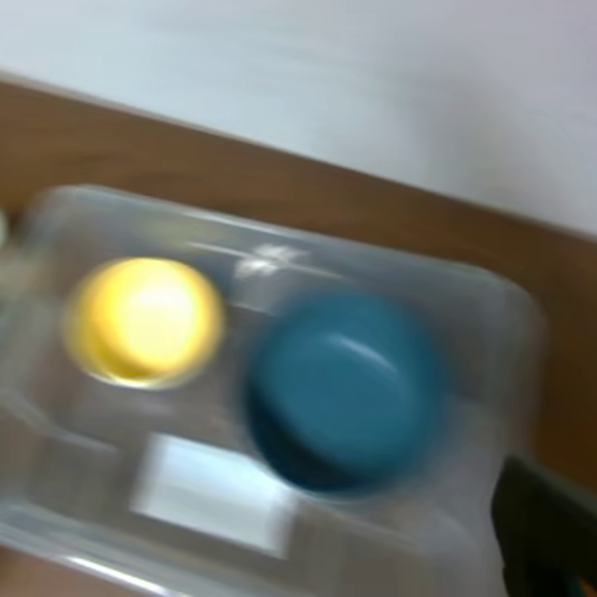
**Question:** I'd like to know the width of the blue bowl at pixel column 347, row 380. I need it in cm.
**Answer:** 15.0 centimetres

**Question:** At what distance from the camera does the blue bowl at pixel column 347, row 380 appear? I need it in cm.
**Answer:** 45.9 centimetres

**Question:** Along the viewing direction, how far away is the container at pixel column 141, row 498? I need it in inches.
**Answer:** 18.8 inches

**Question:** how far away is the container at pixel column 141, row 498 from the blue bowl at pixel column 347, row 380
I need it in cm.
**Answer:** 21.0 centimetres

